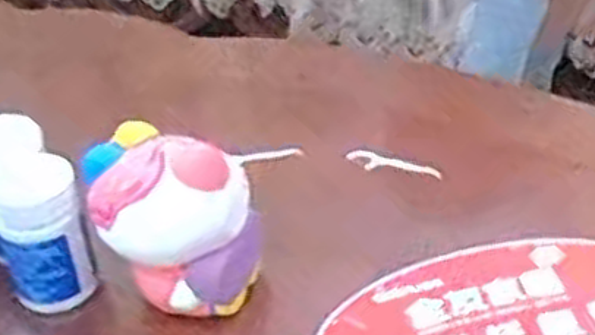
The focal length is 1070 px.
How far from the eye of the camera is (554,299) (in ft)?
2.179

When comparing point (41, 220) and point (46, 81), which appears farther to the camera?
point (46, 81)

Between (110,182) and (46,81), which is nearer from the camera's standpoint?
(110,182)

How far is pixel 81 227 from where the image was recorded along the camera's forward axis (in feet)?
2.203

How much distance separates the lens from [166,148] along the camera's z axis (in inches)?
25.53

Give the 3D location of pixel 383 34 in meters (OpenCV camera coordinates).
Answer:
(0.129, -0.201, 1.612)

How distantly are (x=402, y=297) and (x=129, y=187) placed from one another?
7.18 inches

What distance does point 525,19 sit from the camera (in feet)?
4.106

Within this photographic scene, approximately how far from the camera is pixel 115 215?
0.641 m

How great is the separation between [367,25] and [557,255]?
0.969m

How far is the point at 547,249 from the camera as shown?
69.6cm

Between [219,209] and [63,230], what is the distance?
0.335 ft

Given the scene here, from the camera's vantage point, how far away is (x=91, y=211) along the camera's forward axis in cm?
65.3

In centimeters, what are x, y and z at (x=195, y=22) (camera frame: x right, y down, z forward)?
(-17.0, -24.3, 181.3)

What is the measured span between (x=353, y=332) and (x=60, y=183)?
0.656 ft

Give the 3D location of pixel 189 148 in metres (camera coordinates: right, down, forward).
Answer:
(-0.065, -0.011, 0.652)

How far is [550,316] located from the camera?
651 millimetres

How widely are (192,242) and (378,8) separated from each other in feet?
3.320

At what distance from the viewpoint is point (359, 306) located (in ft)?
2.192

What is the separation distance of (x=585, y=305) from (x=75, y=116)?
0.543m
